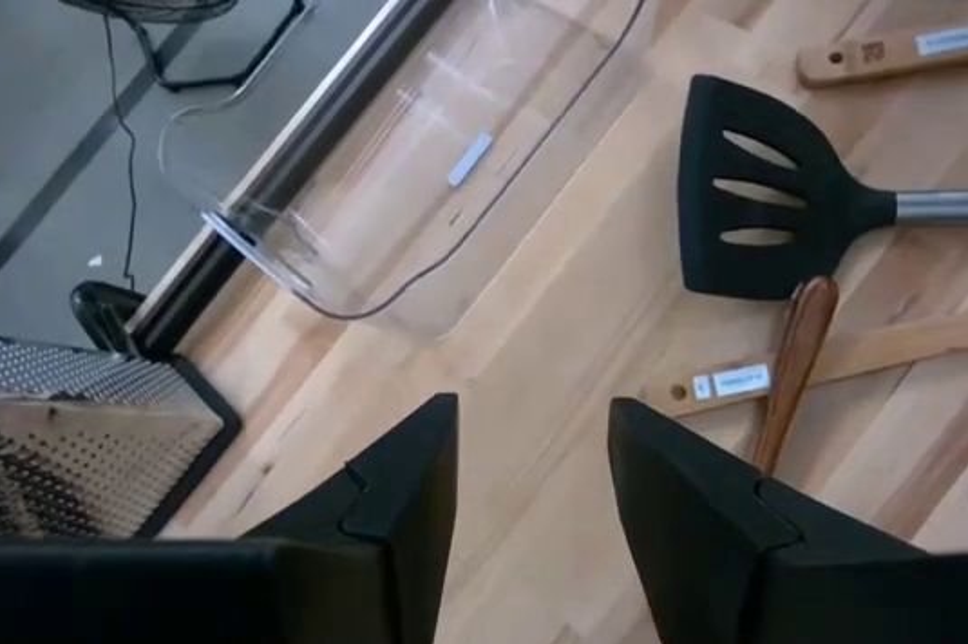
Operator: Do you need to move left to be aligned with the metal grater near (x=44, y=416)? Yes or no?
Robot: yes
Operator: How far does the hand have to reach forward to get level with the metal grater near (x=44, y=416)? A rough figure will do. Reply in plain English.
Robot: The forward offset of the metal grater near (x=44, y=416) from the gripper's fingertips along the approach axis is 6 inches.
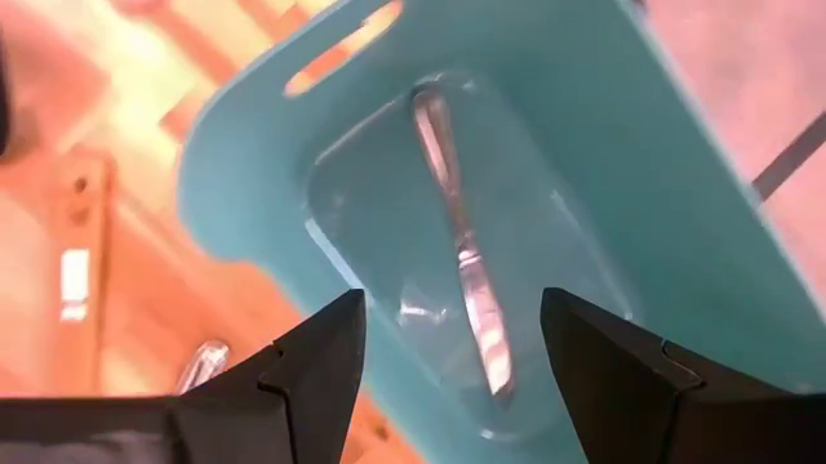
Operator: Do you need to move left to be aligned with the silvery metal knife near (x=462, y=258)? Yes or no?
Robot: no
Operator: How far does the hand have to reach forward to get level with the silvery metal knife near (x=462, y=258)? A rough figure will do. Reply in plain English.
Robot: The forward offset of the silvery metal knife near (x=462, y=258) from the gripper's fingertips along the approach axis is 6 inches.
